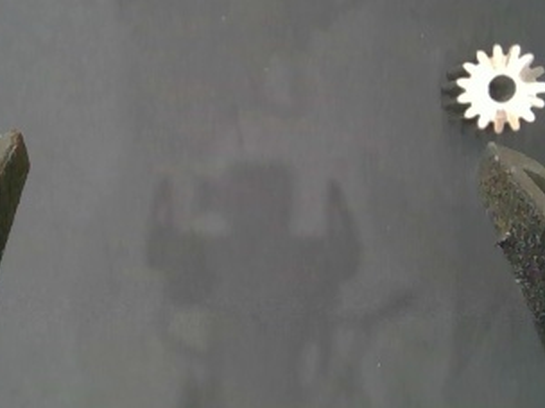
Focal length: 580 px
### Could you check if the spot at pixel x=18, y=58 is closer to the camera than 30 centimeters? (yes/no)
No.

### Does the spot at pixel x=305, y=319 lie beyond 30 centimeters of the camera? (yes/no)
Yes.

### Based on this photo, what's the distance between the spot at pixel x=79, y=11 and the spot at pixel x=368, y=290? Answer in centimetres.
26.2

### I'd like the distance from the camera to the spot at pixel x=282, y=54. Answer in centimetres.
37.1

